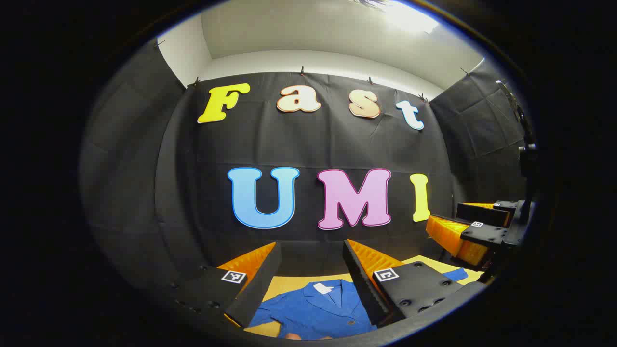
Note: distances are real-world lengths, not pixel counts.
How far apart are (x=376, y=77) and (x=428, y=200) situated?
3.437 feet

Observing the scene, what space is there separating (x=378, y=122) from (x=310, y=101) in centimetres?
39.3

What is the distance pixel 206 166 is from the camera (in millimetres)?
661

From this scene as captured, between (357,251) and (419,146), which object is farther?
(419,146)

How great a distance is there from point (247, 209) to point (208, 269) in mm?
629

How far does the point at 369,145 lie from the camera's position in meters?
0.72

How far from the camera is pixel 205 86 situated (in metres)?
0.69

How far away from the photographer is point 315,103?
0.73 m

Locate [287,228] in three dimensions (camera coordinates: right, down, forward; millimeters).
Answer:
(-93, 261, 659)

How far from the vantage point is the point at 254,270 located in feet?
0.28

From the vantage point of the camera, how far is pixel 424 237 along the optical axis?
675 millimetres

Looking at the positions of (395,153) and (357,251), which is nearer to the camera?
(357,251)

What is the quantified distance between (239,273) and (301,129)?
71.6cm

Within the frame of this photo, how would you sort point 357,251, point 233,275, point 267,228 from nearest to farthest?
point 233,275 → point 357,251 → point 267,228

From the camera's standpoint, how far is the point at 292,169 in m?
0.68

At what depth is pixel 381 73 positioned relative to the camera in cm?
84.3

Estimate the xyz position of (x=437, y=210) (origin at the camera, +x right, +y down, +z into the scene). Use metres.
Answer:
(0.818, 0.232, 0.693)

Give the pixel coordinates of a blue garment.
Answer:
(318, 308)
